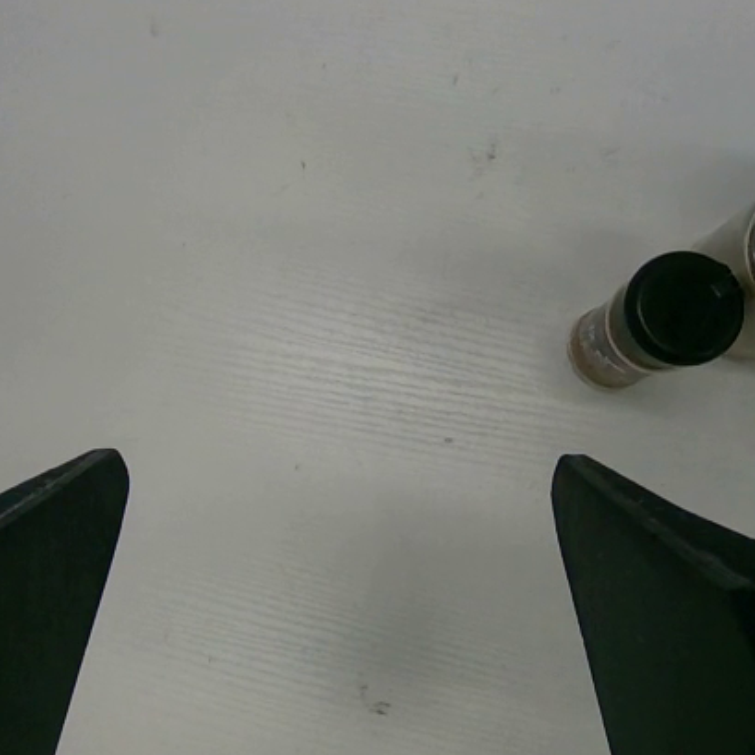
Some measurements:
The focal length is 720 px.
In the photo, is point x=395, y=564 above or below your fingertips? below
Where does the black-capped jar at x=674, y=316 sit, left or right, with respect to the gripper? right
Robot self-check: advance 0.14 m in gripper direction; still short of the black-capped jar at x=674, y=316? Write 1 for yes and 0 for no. 0
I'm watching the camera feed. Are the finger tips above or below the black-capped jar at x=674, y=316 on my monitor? below
